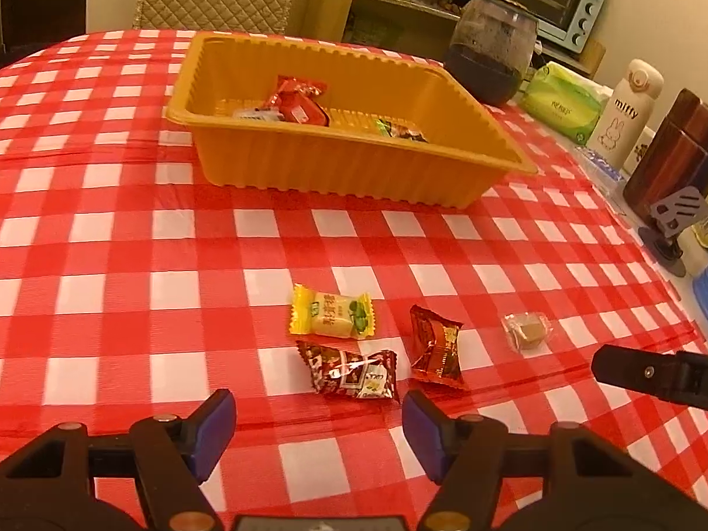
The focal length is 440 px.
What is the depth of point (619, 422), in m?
0.235
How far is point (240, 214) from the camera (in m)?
0.288
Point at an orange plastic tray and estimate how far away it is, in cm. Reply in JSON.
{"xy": [473, 136], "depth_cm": 36.4}
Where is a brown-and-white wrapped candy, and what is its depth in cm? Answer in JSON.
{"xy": [353, 376], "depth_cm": 20.5}
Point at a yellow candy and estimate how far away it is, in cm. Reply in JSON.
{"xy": [332, 320], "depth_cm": 23.0}
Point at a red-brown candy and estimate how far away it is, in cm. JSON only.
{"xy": [437, 346], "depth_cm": 22.4}
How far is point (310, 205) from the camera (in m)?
0.310
